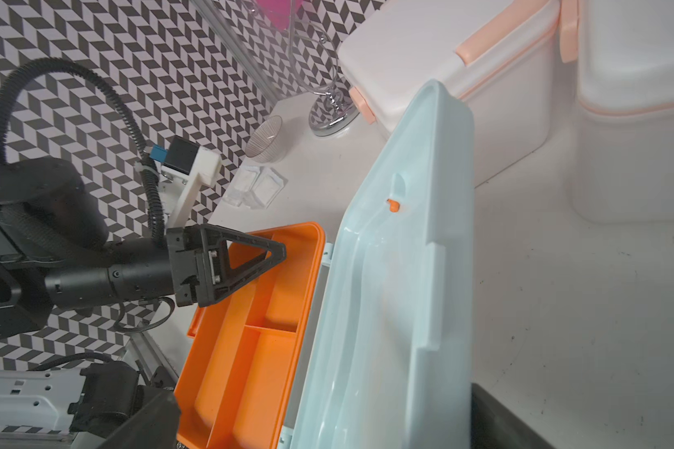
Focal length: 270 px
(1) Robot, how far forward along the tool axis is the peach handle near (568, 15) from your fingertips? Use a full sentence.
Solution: The forward distance from the fingertips along the approach axis to the peach handle near (568, 15) is 7.9 inches.
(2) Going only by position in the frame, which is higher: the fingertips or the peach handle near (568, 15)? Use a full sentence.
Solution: In the frame, the peach handle near (568, 15) appears higher than the fingertips.
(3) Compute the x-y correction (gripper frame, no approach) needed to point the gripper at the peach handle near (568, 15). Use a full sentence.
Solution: The end effector points straight at the peach handle near (568, 15) after shifting 8.0 inches right and 5.6 inches up.
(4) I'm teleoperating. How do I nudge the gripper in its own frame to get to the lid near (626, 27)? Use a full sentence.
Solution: My fingers reach the lid near (626, 27) once I move 7.3 inches right, 4.9 inches up and 5.2 inches forward.
